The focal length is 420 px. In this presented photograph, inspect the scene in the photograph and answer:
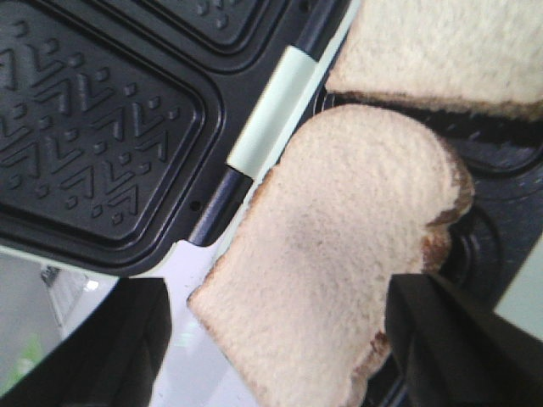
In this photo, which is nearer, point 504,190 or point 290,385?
point 504,190

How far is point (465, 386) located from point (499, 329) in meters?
0.015

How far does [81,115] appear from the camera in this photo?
0.211 m

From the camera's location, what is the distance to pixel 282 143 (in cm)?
24.5

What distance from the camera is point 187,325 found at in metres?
0.336

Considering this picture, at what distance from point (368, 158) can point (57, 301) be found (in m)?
0.490

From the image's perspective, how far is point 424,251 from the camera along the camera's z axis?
0.154 meters

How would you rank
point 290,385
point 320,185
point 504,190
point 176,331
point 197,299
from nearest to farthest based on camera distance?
point 504,190 < point 290,385 < point 320,185 < point 197,299 < point 176,331

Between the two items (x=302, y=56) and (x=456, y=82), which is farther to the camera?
(x=302, y=56)

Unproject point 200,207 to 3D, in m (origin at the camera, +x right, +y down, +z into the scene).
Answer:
(-0.041, 0.008, 0.249)

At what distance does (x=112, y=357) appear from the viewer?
0.079 m

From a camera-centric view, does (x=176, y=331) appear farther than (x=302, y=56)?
Yes

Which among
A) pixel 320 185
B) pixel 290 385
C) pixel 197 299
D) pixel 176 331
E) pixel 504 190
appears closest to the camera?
pixel 504 190

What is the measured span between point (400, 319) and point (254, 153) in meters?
0.160

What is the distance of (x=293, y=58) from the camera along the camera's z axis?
24.3cm

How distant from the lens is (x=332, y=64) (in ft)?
0.777

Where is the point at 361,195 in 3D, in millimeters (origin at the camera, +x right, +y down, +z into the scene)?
(39, 1, 178)

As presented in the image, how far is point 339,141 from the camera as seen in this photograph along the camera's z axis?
0.194 m

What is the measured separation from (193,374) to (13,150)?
7.96 inches

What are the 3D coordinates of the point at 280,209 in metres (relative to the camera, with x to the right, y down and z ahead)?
(0.006, 0.008, 0.207)

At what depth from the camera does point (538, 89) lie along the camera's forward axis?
149 millimetres

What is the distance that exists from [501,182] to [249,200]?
122mm

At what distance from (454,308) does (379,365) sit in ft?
0.252
